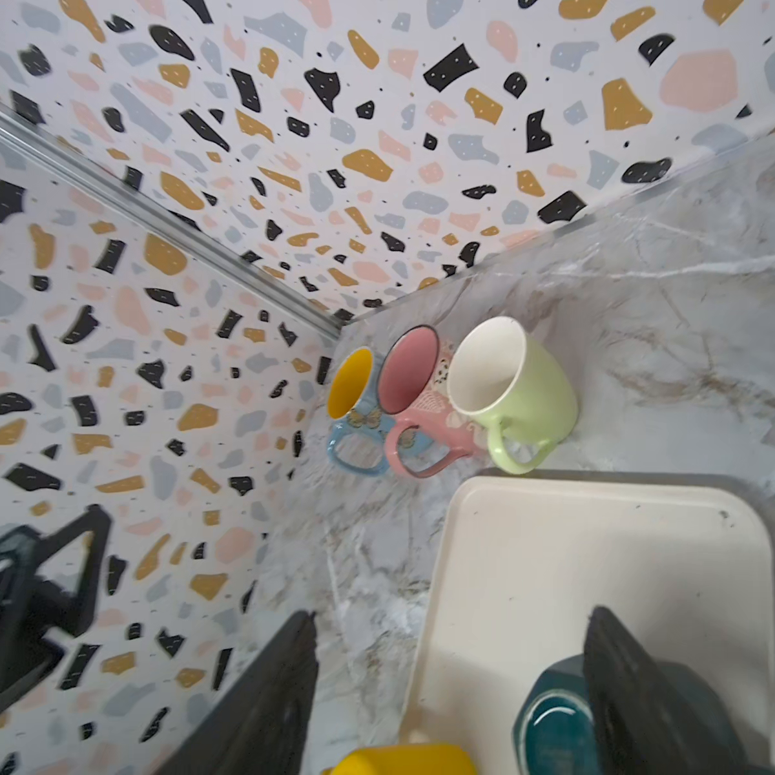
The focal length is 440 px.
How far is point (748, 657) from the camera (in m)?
0.246
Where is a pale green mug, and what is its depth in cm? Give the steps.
Location: (535, 415)
Edges: (468, 334), (553, 449)
Span in pixels = √((553 − 468)² + (449 − 334)²) = 143 px
Actual span ≈ 11.9 cm
Distance from the camera = focal length × actual span / span in pixels = 440 × 11.9 / 143 = 36.6 cm
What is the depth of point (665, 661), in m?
0.272
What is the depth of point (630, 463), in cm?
34.5
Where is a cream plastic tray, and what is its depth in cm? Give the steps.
Location: (547, 550)
Edges: (424, 625), (774, 625)
Span in pixels = 774 − 424 = 350 px
Actual span ≈ 27.5 cm
Distance from the camera = focal length × actual span / span in pixels = 440 × 27.5 / 350 = 34.6 cm
